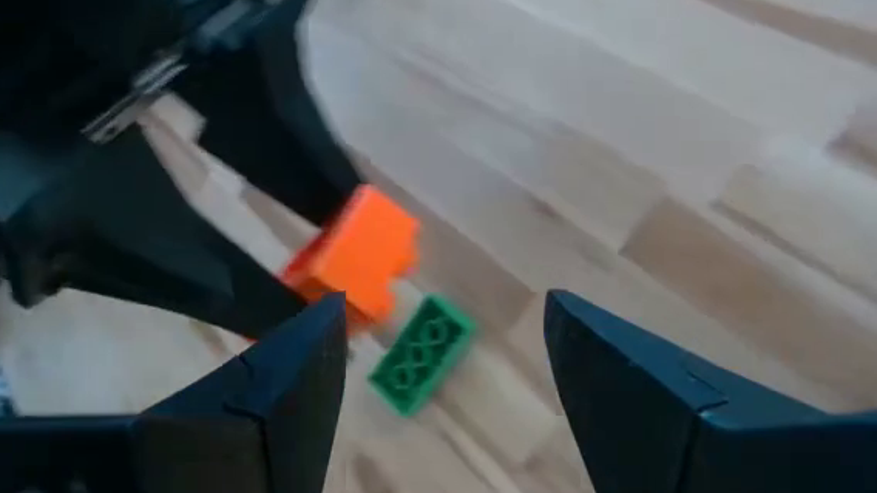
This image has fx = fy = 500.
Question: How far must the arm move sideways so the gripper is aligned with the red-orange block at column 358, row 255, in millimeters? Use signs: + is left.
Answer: 24

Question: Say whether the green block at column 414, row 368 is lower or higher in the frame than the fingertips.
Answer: lower

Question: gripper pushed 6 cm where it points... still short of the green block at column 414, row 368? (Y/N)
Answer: Y

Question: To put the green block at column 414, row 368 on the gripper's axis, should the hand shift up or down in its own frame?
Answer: down

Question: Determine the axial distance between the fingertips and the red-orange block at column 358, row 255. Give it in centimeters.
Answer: 4.7

